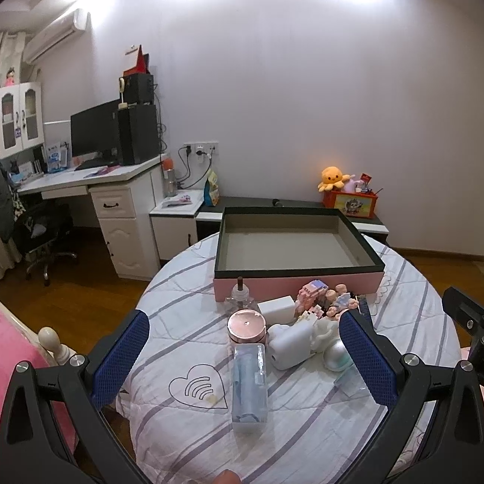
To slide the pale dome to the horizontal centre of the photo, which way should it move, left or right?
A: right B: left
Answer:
B: left
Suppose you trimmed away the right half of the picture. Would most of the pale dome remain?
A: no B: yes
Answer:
A: no
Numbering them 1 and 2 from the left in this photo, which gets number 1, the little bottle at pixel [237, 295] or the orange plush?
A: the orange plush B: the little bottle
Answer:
B: the little bottle
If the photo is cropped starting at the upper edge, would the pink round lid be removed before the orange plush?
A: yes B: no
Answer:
B: no
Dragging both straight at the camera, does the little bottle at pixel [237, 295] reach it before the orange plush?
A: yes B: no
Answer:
A: yes
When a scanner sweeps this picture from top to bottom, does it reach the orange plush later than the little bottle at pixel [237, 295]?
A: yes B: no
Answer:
B: no
